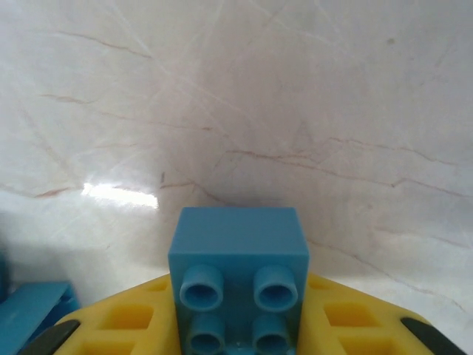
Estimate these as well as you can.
### To line the hand up with the small light blue lego located at 239,237, how far left or right, and how far up or down? (Unit: mm)
0 mm right and 29 mm up.

### How far off is the small light blue lego located at 239,237 from whoever took this picture? (Unit: mm)
About 70 mm.

